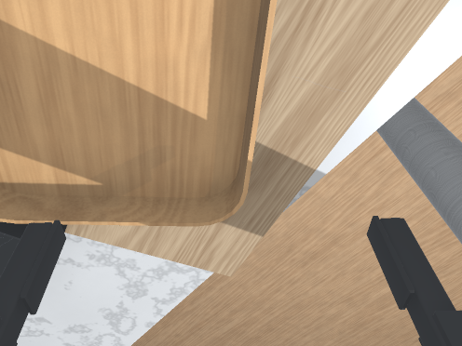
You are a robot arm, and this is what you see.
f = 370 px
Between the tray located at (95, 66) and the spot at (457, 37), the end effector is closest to the tray located at (95, 66).
